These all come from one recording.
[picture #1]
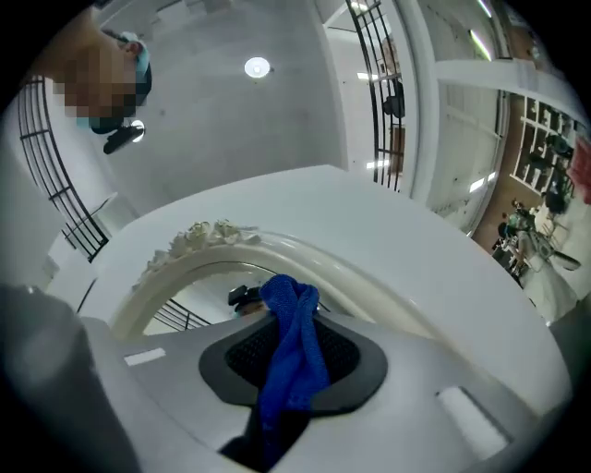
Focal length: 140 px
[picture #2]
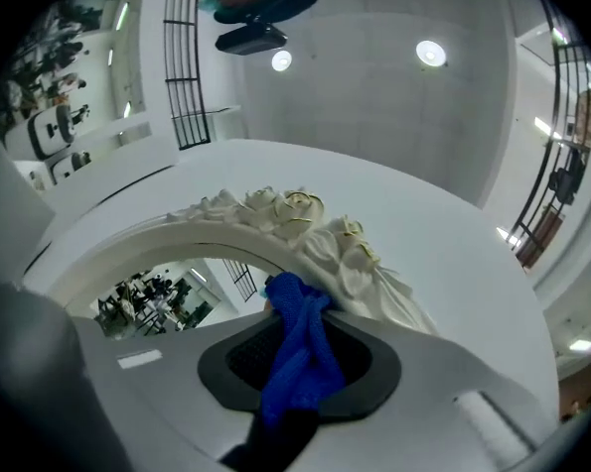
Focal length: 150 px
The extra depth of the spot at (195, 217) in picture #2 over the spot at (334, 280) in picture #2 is 7.4cm.
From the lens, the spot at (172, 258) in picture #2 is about 20.8cm away.
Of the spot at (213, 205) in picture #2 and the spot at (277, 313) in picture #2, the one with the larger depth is the spot at (213, 205) in picture #2.
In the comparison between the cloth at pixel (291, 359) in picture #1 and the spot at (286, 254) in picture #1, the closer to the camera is the cloth at pixel (291, 359) in picture #1.
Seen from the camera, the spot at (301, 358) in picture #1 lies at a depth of 7.4cm.
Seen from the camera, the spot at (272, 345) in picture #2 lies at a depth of 8.0cm.
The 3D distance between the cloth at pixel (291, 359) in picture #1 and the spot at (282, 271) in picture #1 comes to 10.9cm.
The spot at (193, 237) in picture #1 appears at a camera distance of 23.4cm.
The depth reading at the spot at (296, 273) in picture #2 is 13.9cm.
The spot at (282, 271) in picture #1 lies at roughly 17.6cm from the camera.
